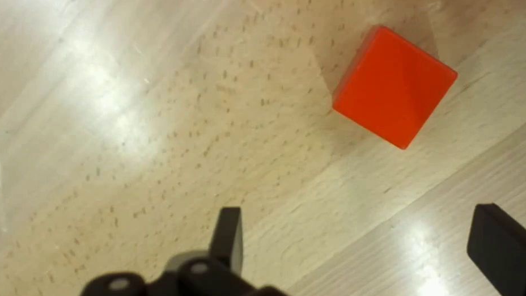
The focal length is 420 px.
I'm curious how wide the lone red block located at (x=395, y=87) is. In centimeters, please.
That'd be about 3.9 cm.

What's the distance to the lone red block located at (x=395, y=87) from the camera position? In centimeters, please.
16.6 cm.

